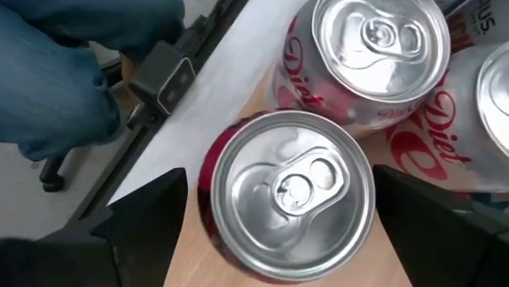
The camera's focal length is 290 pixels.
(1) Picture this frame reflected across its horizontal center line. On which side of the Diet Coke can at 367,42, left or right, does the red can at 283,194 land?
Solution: left
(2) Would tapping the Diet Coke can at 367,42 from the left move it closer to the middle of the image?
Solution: no
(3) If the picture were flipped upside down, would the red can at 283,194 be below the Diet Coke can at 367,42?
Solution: no
